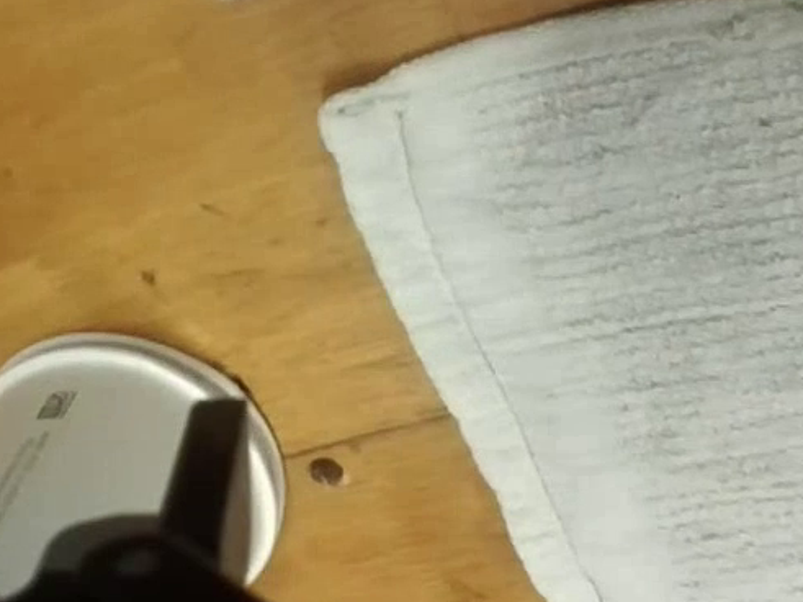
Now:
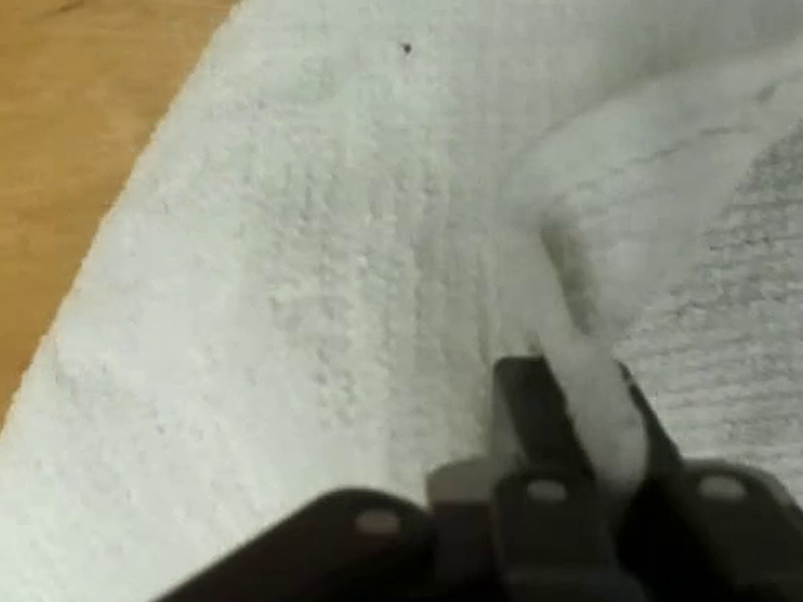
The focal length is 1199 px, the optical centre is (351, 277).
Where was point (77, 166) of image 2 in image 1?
out of view
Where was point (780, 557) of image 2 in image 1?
on the gripper
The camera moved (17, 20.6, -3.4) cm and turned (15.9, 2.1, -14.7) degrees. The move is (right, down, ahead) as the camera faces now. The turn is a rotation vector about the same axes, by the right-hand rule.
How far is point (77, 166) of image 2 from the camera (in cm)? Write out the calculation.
In image 1: out of view, so can't triangulate
Depth: about 29.7 cm
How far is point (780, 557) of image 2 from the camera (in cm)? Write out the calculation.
In image 1: it moves with the camera, so can't triangulate
Depth: about 11.4 cm
